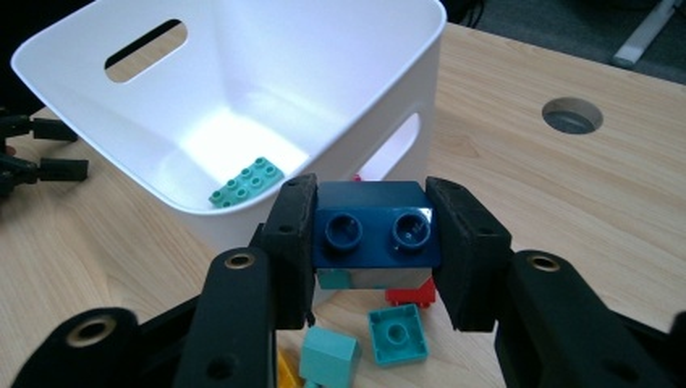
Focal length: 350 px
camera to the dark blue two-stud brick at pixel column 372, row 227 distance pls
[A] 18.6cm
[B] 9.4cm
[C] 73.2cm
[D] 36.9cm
B

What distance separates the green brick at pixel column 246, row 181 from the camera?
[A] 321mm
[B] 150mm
A

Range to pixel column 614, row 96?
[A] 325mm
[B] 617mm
A

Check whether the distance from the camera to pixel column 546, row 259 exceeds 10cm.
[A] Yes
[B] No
B

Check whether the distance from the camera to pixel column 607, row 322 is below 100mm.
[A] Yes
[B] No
A

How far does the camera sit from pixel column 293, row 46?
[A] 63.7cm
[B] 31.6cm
B

